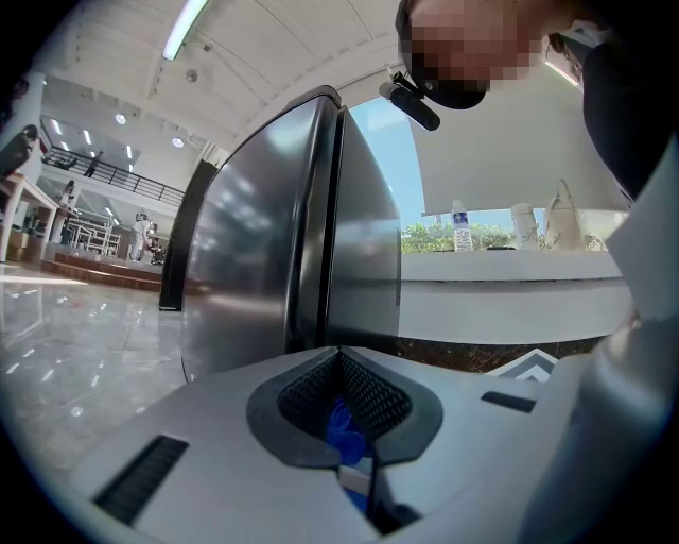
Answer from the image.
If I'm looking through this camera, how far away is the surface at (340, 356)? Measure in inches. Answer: 4 in
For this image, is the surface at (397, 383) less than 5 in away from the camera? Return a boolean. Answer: True
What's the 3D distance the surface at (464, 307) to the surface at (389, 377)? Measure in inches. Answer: 25 in
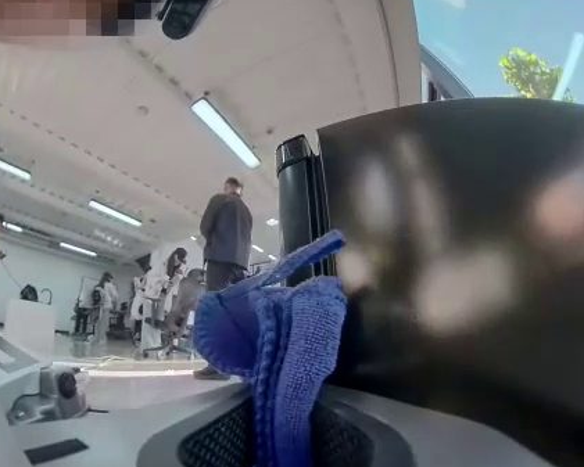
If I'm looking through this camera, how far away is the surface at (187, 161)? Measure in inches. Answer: 126 in
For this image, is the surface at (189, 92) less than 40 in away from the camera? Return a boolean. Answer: False
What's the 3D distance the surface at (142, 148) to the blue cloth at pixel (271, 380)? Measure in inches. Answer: 150 in
